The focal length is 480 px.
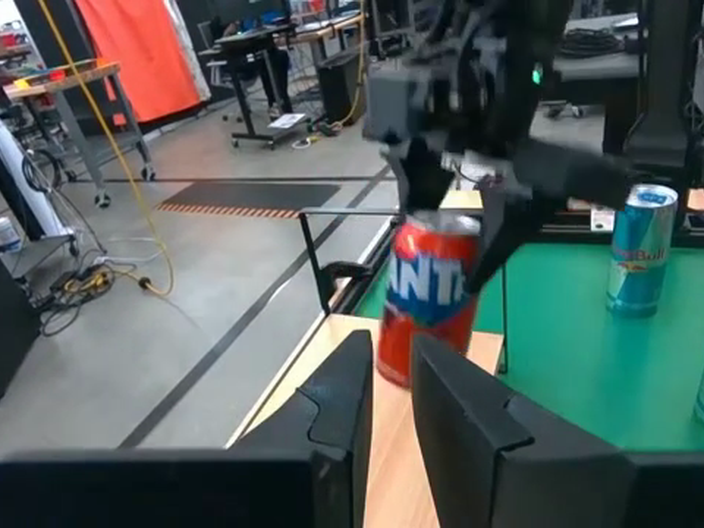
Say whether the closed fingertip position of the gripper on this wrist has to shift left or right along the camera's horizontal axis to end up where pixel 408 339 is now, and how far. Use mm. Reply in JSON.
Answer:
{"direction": "right", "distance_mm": 30}

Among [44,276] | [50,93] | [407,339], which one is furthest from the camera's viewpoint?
[50,93]

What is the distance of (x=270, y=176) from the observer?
3.652m

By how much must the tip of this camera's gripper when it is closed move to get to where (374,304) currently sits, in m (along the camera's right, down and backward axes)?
(0.021, 0.033, -0.518)

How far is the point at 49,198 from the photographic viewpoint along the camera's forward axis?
3053 mm

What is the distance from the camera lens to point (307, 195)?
126.40 inches

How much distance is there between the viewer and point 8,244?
2985 mm

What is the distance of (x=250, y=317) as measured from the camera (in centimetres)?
214.2

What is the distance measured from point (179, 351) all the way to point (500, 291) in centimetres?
173.6

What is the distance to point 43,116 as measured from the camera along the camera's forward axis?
376.8 cm

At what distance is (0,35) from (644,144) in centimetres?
538.3

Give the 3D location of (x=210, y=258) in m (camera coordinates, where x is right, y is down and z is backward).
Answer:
(-0.806, -0.029, -2.698)

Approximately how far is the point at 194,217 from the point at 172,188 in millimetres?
765

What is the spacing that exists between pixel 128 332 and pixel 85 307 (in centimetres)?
46.8

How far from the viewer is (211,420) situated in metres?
1.642

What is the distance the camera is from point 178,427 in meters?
1.646

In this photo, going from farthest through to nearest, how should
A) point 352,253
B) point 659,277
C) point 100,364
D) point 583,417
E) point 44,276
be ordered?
1. point 44,276
2. point 352,253
3. point 100,364
4. point 659,277
5. point 583,417

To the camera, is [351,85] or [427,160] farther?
[351,85]

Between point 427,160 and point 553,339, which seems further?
point 553,339

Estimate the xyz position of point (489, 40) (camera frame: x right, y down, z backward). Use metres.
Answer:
(0.075, -0.123, -0.262)

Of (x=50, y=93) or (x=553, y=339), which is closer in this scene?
(x=553, y=339)

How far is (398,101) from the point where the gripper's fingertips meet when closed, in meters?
0.190

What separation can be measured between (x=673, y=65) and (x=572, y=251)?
243mm

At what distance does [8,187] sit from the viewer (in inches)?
114.89

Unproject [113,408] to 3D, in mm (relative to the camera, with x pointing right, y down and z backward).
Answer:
(-914, 554, -1796)

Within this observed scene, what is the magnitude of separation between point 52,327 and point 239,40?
2.735 meters

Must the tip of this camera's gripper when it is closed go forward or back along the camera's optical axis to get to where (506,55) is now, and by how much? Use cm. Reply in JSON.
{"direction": "forward", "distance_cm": 15.3}
